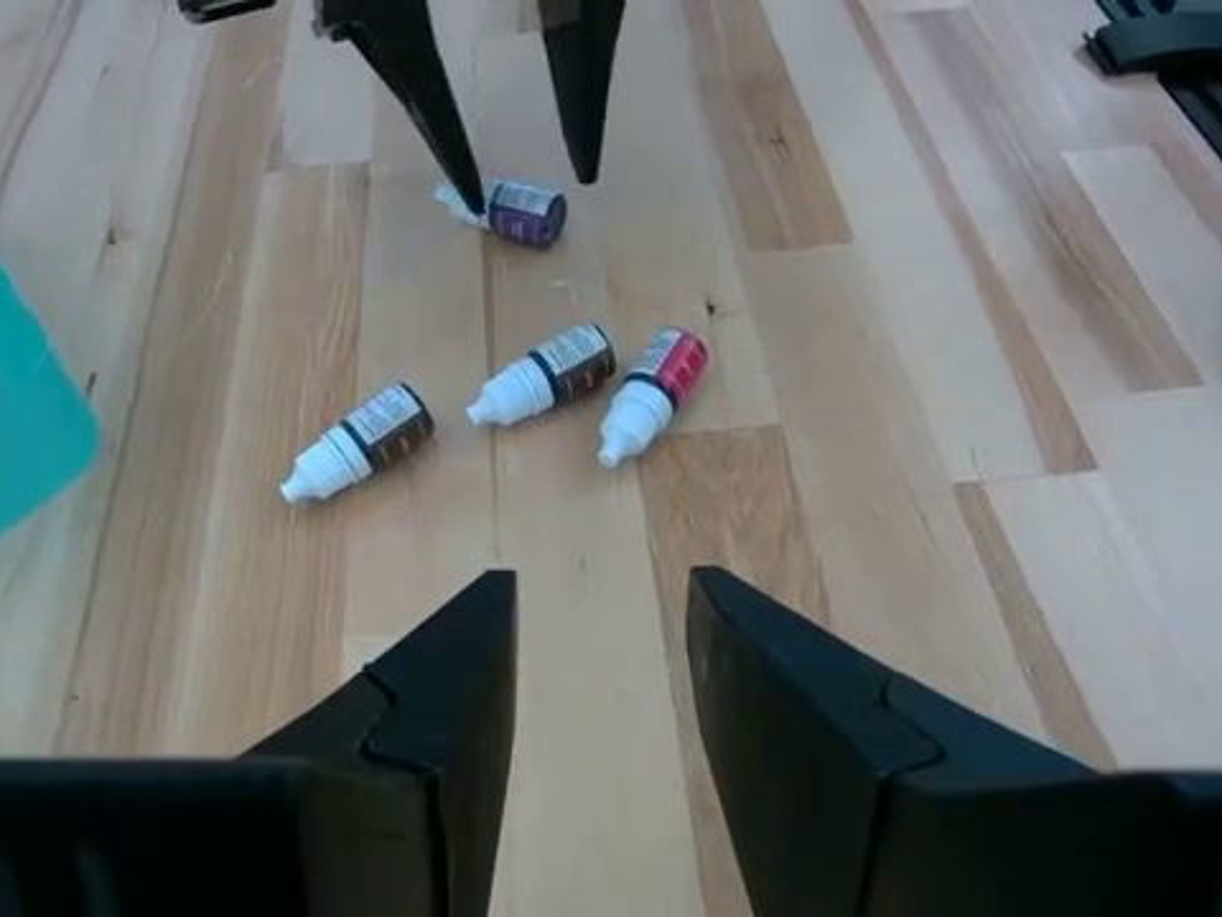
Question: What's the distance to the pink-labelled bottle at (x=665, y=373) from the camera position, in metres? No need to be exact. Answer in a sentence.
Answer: The range from the camera to the pink-labelled bottle at (x=665, y=373) is 0.25 metres.

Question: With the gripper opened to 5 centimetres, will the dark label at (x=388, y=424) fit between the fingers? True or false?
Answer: true

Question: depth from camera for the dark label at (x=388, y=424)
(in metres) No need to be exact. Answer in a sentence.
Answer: The dark label at (x=388, y=424) is at a depth of 0.24 metres.

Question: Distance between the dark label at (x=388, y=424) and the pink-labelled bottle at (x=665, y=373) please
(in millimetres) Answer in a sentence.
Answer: The estimated distance from the pink-labelled bottle at (x=665, y=373) to the dark label at (x=388, y=424) is 84 millimetres.

